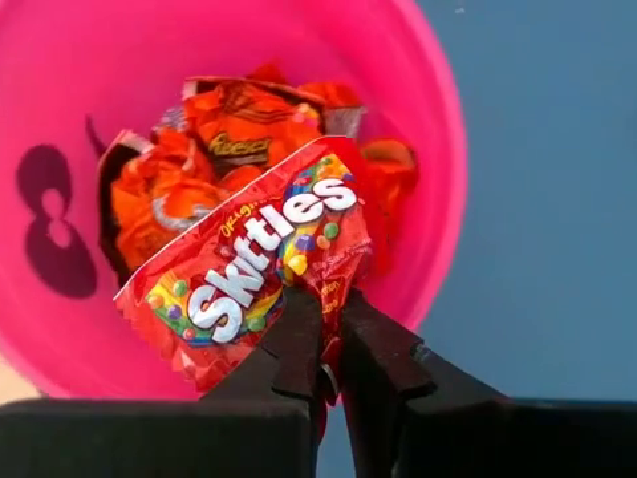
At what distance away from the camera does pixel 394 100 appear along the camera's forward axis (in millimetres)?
141

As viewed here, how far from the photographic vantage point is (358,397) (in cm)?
8.0

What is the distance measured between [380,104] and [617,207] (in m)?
0.151

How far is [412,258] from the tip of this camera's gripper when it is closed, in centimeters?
3.1

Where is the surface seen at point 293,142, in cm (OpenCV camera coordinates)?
(-1.0, -3.6, 16.2)

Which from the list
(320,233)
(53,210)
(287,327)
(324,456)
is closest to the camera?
(287,327)

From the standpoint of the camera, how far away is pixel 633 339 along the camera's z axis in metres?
0.225

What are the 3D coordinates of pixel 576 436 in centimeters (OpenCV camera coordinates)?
(2.1, 1.6, 3.6)

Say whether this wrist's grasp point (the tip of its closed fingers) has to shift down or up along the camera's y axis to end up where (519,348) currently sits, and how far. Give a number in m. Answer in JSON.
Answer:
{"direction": "down", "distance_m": 0.035}

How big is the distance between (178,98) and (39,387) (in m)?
0.126

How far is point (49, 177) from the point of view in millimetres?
148

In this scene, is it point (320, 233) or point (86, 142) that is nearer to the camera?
point (320, 233)

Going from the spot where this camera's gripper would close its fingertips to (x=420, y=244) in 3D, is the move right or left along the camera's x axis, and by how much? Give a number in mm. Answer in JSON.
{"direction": "right", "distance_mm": 26}

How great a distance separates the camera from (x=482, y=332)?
224mm

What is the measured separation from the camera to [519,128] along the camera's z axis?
0.225 meters

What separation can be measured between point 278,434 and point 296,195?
7.9 cm

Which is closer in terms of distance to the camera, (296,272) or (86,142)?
(296,272)

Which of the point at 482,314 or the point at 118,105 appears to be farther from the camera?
the point at 482,314

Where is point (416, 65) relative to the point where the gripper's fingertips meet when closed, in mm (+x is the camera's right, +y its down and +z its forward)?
(25, -68, 10)

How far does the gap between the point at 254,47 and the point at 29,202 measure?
0.101m

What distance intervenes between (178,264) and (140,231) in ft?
0.183

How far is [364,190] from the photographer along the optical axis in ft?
0.374

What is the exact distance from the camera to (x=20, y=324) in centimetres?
11.8

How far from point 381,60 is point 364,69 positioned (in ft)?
0.049

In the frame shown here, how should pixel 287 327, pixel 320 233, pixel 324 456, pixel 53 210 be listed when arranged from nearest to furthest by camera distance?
pixel 287 327
pixel 320 233
pixel 53 210
pixel 324 456

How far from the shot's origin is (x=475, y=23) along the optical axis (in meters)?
0.226

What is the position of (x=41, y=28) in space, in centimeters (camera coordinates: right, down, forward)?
(-8.4, -6.4, 12.3)
